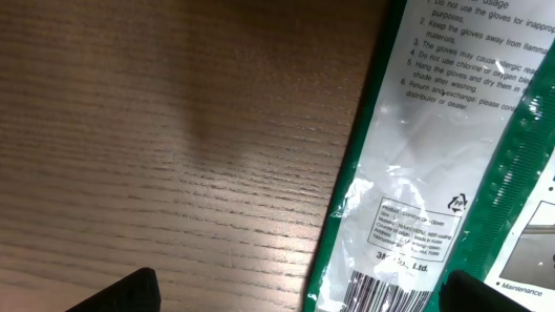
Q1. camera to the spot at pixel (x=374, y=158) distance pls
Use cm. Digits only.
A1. 13

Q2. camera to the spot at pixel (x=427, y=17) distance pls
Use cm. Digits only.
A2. 11

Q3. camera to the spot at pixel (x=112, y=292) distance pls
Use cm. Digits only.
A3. 8

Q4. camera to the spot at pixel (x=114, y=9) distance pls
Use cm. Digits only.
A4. 12

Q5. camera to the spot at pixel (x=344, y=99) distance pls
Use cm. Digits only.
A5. 13

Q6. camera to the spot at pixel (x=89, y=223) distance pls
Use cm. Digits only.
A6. 15

